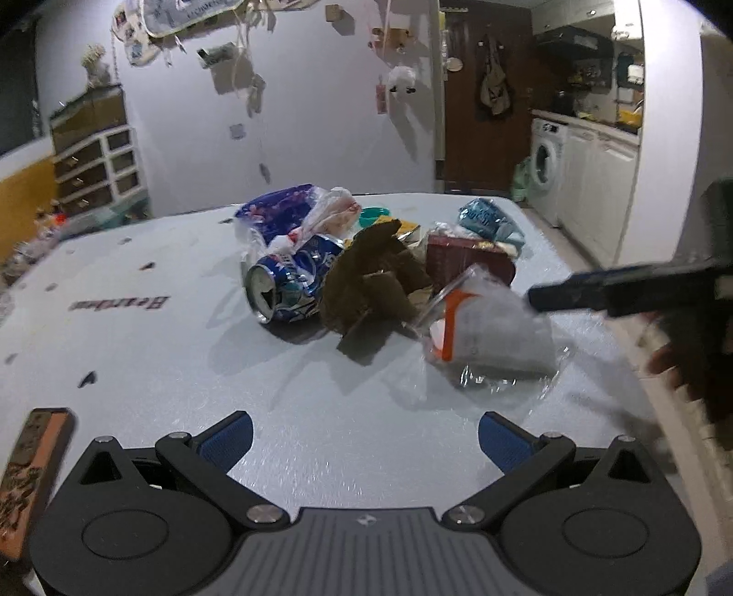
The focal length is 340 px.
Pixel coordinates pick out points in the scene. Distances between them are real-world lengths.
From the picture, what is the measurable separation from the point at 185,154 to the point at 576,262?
2214 mm

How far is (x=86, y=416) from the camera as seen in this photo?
0.233 metres

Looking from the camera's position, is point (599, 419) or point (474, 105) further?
point (474, 105)

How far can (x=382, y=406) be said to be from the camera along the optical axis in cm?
23.3

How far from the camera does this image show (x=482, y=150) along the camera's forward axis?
8.830 feet

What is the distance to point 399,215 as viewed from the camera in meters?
0.515

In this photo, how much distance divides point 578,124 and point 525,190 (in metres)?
1.100

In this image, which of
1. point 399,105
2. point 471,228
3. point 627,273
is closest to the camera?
point 627,273

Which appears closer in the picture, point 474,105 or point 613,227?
point 613,227

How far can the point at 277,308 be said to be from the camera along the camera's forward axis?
0.291m

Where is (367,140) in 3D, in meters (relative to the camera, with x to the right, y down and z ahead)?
(0.006, -0.636, 0.991)

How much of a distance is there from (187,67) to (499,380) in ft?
4.429

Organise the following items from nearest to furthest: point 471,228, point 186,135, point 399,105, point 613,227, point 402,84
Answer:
point 471,228
point 402,84
point 399,105
point 186,135
point 613,227

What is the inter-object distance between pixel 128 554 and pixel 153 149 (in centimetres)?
147.3

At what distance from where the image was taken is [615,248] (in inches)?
58.68

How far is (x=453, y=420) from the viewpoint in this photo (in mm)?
219

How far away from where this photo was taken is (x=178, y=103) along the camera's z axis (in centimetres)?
89.7

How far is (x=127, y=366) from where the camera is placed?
282 mm

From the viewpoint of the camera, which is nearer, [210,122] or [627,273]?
[627,273]

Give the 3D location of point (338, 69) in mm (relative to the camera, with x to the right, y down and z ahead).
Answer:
(-87, -834, 835)

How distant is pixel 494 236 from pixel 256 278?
11.06 inches

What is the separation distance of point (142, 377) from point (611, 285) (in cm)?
36.6

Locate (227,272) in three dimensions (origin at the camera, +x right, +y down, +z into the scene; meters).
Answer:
(-0.178, -0.081, 0.409)
